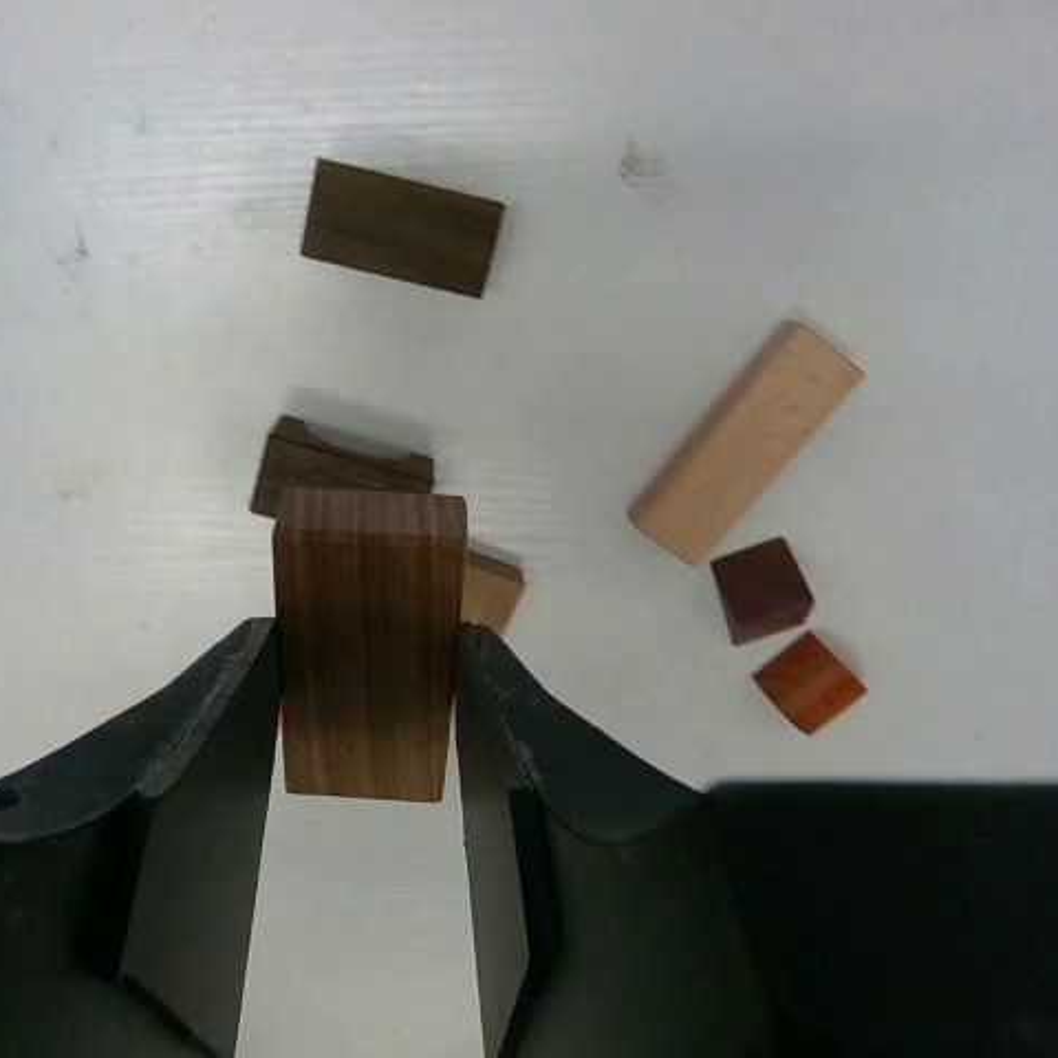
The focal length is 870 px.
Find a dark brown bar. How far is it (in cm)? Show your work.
Location: (404, 225)
Opposite edges: (310, 206), (494, 252)
Span in pixels = √((494 - 310)² + (252 - 206)²) = 190 px
Real span ≈ 5.8 cm
Distance from the camera = focal length × real span / span in pixels = 870 × 5.8 / 190 = 26.6 cm
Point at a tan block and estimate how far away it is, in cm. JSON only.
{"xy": [490, 591], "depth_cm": 32.4}
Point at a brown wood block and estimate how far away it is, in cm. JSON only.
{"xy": [366, 638], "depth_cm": 14.1}
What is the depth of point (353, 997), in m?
0.423
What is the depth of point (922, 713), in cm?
35.4
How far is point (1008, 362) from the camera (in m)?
0.303
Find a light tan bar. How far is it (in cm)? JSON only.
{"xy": [746, 441], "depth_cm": 30.1}
